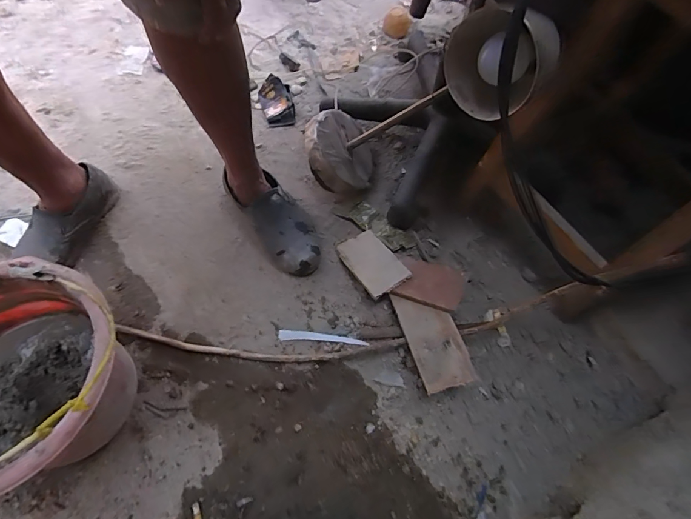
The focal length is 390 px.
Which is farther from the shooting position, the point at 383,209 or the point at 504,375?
the point at 383,209

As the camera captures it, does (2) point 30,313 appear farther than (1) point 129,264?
No

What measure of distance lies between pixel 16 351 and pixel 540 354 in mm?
792

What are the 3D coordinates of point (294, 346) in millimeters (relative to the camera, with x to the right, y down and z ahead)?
(-87, 148, 663)

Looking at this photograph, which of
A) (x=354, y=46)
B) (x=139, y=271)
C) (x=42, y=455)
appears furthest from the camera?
(x=354, y=46)

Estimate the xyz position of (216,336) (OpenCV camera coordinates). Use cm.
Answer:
(-21.9, 13.0, 66.3)

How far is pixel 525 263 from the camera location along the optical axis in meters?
0.711

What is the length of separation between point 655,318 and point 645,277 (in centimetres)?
6.4

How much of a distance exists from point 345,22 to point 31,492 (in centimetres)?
118.9

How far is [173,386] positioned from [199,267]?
213mm

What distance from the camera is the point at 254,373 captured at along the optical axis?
2.085ft

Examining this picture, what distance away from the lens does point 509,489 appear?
0.537 m

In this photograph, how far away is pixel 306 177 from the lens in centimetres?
82.8

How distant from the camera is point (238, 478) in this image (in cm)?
56.3

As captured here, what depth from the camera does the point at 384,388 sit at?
24.80 inches

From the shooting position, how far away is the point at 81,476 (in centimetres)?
55.8

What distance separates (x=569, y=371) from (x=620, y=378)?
0.229ft

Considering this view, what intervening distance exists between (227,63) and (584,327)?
0.695m

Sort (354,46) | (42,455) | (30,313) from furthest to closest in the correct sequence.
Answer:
(354,46) → (30,313) → (42,455)

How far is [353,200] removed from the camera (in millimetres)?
793

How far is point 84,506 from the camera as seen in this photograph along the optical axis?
21.33 inches

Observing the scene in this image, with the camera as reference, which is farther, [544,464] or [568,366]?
[568,366]

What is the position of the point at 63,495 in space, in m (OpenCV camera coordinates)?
(-0.394, 0.330, 0.546)
